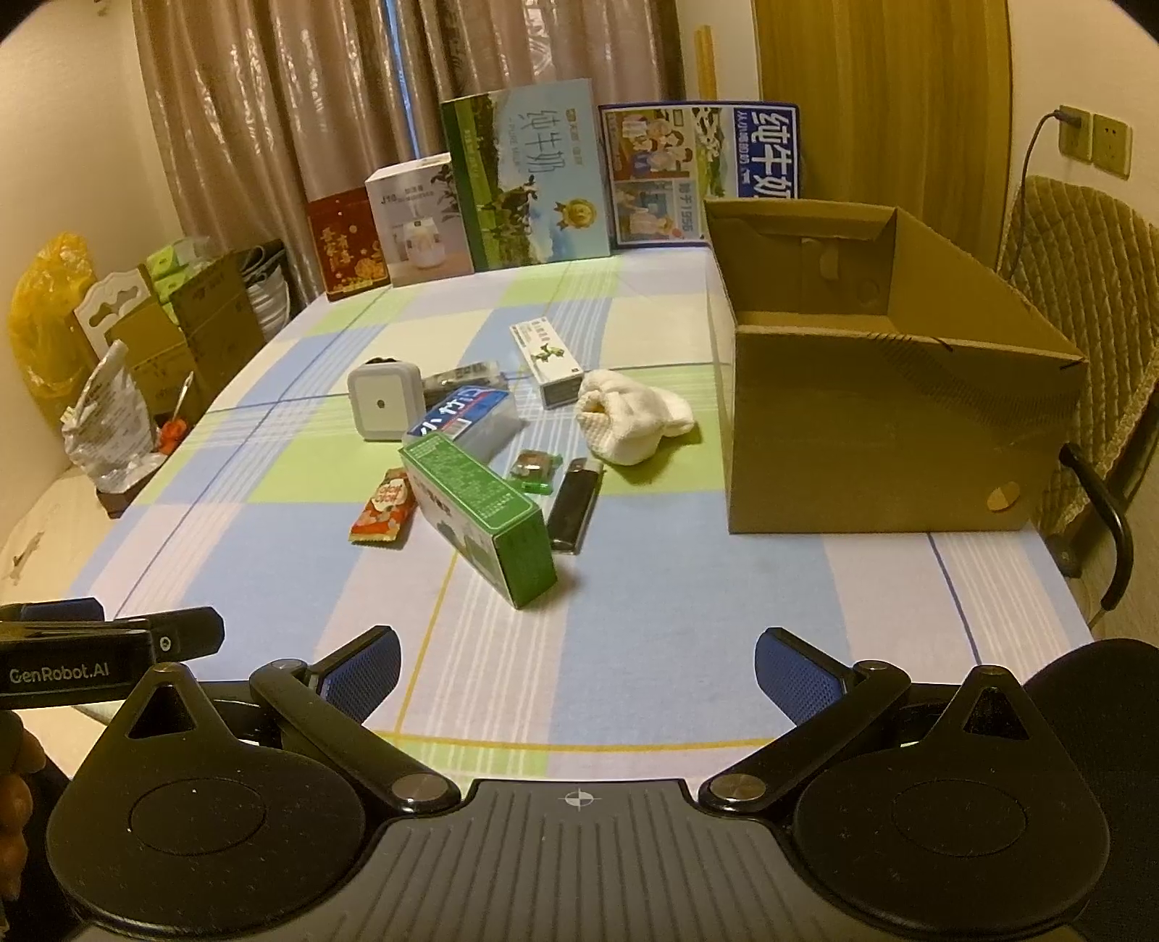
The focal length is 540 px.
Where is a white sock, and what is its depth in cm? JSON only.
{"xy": [625, 417], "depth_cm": 34.1}
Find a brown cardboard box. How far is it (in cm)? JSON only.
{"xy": [891, 387], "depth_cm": 22.9}
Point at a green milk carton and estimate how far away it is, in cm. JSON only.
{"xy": [489, 521], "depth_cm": 26.5}
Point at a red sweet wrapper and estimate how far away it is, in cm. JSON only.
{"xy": [388, 511], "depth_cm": 34.7}
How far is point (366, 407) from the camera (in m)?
0.43
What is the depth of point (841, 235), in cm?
45.5
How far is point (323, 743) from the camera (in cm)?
6.4
